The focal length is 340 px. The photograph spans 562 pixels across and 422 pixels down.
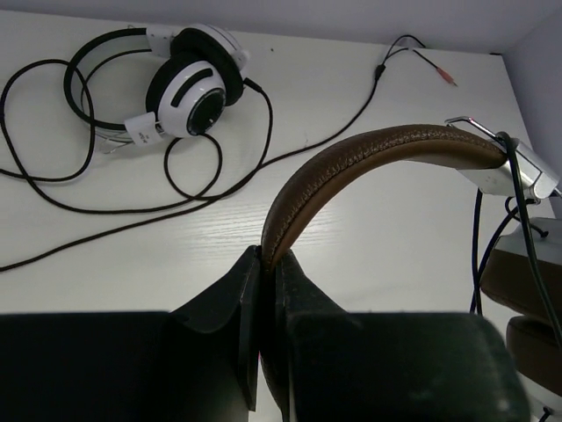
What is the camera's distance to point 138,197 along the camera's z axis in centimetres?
41.0

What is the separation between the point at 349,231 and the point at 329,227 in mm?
30

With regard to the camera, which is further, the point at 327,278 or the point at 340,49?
the point at 340,49

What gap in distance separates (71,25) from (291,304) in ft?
1.718

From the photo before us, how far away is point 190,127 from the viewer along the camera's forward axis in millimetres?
395

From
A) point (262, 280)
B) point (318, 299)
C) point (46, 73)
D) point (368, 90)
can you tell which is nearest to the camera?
point (318, 299)

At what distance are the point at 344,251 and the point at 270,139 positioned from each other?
18.4cm

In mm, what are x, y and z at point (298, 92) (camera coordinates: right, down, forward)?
(22, -184, 511)

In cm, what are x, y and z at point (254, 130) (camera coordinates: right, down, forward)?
(-4.1, -11.8, 47.5)

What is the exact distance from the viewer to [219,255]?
0.420 m

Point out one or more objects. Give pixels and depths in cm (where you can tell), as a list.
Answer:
- long looping black cable (53, 180)
- brown leather headband (351, 163): 11.9 cm

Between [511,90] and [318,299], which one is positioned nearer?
[318,299]

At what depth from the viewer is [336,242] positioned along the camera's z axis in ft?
1.533

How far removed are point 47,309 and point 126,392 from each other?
40.9 centimetres

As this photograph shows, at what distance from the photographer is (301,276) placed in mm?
105

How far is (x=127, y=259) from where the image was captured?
0.390 metres

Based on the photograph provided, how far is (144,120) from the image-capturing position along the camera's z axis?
372 millimetres

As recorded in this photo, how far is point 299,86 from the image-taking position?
1.691 feet
